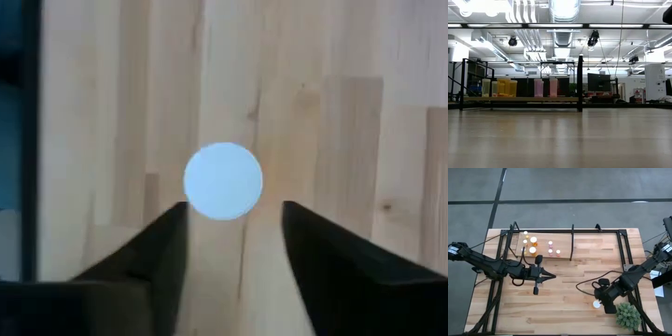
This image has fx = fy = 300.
Question: Range to point (339, 205) (millimetres)? Spell it out.
Answer: two hundred twenty-eight millimetres

Question: depth from camera for point (135, 267)
(in millimetres) Spell it out.
Answer: sixty-two millimetres

Question: Distance of the white-capped bottle near (224, 182) from the lens (millimetres)? Spell it out.
Answer: one hundred seventy-one millimetres

Question: Work out how far point (291, 77) is from the camera's viewpoint. (in millimetres) Spell it out.
Answer: two hundred twenty-nine millimetres

